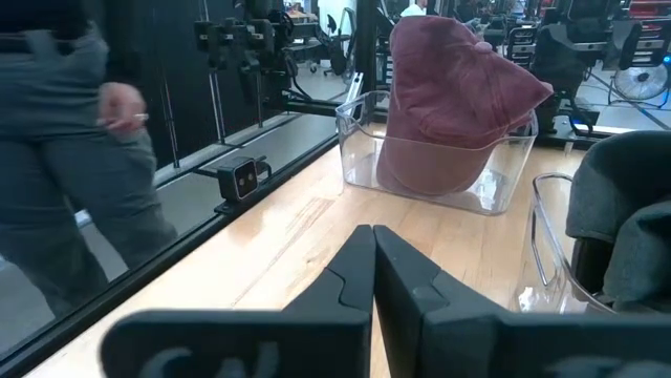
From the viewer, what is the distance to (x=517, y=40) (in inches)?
19.80

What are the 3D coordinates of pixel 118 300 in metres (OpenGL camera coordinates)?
(-0.197, -0.102, -0.310)

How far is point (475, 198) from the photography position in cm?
44.7

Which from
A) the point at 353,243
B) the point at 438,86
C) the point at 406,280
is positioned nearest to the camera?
the point at 406,280

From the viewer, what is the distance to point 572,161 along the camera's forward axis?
58.6 cm

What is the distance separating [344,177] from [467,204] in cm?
17.8

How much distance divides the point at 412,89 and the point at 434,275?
0.389 m

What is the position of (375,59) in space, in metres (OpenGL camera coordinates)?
(0.096, 0.286, -0.741)

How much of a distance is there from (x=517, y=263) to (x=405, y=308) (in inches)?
13.46

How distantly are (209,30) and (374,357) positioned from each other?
68.8 centimetres

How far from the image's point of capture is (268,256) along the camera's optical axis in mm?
363

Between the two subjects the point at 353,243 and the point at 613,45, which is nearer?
the point at 353,243

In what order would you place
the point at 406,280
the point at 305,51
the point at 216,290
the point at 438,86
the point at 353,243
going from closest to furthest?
the point at 406,280
the point at 353,243
the point at 216,290
the point at 438,86
the point at 305,51

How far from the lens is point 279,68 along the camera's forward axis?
32.45 inches

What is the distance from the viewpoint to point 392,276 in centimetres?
7.5

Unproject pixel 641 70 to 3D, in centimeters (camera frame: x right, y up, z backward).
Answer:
(45.3, 17.4, -49.2)

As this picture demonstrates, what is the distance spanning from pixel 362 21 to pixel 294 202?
0.455 m

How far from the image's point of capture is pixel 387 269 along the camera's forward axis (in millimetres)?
79

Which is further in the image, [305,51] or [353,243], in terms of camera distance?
[305,51]

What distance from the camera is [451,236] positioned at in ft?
1.292

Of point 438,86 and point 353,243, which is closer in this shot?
point 353,243

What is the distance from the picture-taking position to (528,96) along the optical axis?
37.6 centimetres

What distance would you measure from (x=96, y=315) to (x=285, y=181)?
296 mm
